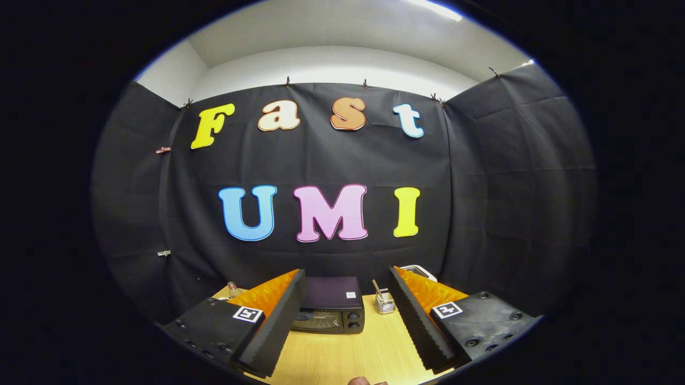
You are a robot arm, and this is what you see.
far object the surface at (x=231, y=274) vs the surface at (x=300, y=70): surface at (x=300, y=70)
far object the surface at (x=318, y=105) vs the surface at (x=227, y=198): surface at (x=318, y=105)
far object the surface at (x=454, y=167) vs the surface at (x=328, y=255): surface at (x=454, y=167)
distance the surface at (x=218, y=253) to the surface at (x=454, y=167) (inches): 66.7
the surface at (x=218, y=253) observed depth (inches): 29.6
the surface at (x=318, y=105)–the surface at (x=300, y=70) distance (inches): 22.5
